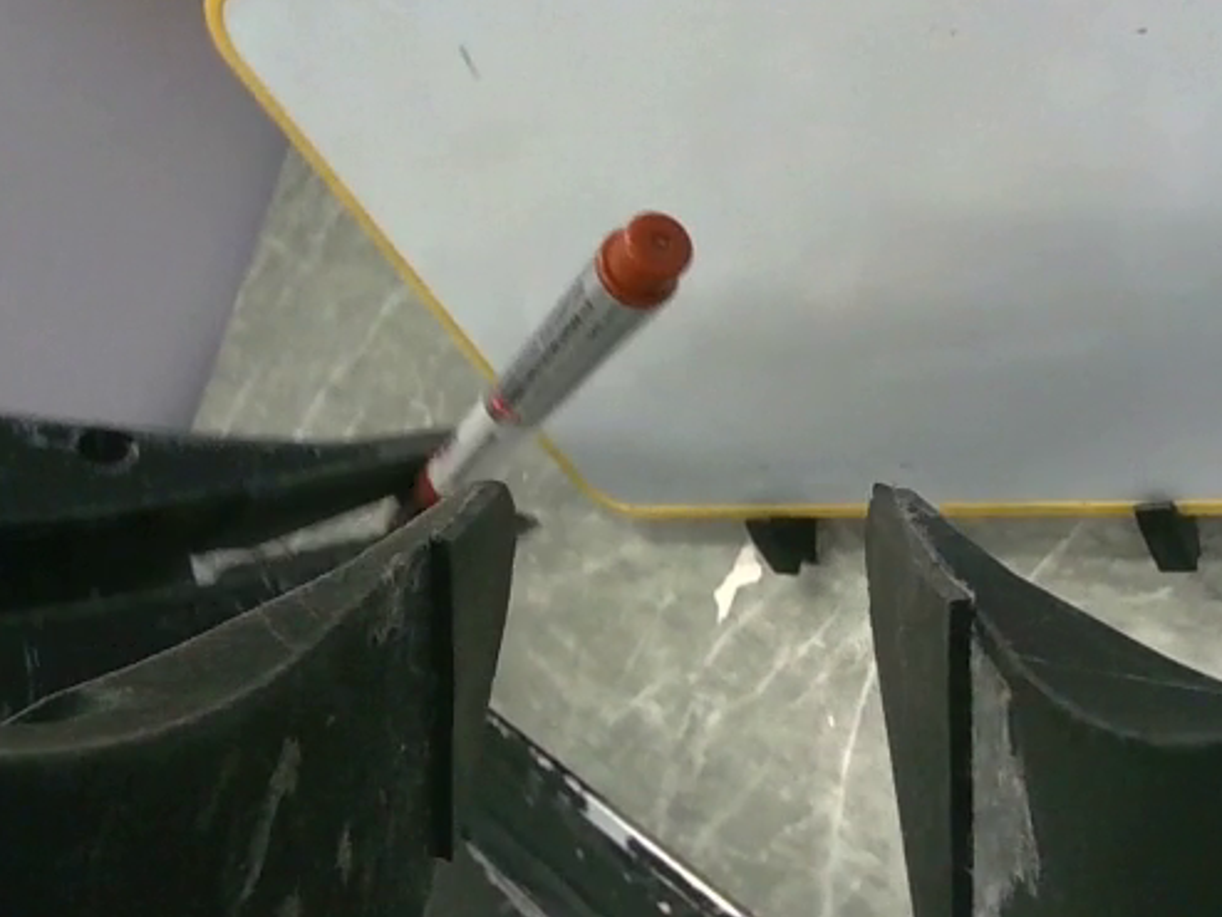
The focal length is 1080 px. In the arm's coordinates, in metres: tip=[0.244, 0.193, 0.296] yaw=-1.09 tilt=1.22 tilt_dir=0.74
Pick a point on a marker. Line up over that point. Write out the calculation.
Marker: pixel (628, 281)
Where the gripper would land: (1194, 596)
Error right in the image ≈ 0.011 m, ignoring height (the point only appears left of the landing spot because of the viewpoint)
Error up in the image ≈ 0.023 m
Image right, in the arm's axes = (cos(yaw), sin(yaw)) = (cos(-1.09), sin(-1.09)) = (0.462, -0.887)
Image up, in the arm's axes = (-sin(yaw), cos(yaw)) = (0.887, 0.462)
Move = error right × image right + error up × image up = 0.011 × (0.462, -0.887) + 0.023 × (0.887, 0.462) = (0.025, 0.001) m
Target = tip + move = (0.244, 0.193) + (0.025, 0.001) = (0.269, 0.194) m
Length of the move = √(0.025² + 0.001²) = 0.025 m
Already lined up (within 0.02 m)? 0.025 ≥ 0.02, so no
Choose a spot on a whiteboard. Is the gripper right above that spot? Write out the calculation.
Whiteboard: pixel (948, 28)
Where the gripper would land: (1194, 596)
Error right in the image ≈ -0.002 m
Error up in the image ≈ 0.132 m
Image right, in the arm's axes = (cos(yaw), sin(yaw)) = (cos(-1.09), sin(-1.09)) = (0.462, -0.887)
Image up, in the arm's axes = (-sin(yaw), cos(yaw)) = (0.887, 0.462)
Move = error right × image right + error up × image up = -0.002 × (0.462, -0.887) + 0.132 × (0.887, 0.462) = (0.116, 0.063) m
Target = tip + move = (0.244, 0.193) + (0.116, 0.063) = (0.360, 0.256) m
Length of the move = √(0.116² + 0.063²) = 0.132 m
Lined up (within 0.02 m)? 0.132 ≥ 0.02, so no
